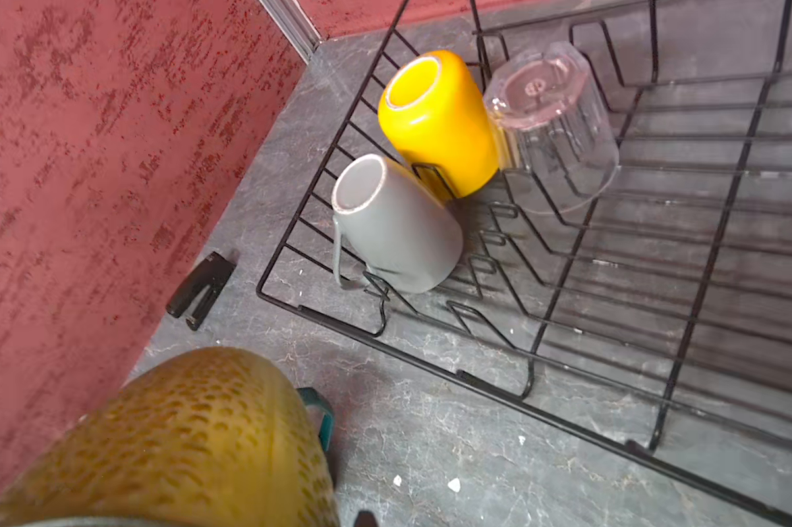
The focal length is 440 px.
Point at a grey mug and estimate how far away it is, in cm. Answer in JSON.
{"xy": [398, 225], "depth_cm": 33.9}
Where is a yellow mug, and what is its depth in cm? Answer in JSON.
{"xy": [433, 119], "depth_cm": 34.8}
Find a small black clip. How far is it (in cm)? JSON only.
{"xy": [209, 275], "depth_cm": 61.1}
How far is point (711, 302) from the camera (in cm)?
29.0
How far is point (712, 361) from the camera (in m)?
0.277
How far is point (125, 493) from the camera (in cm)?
6.8
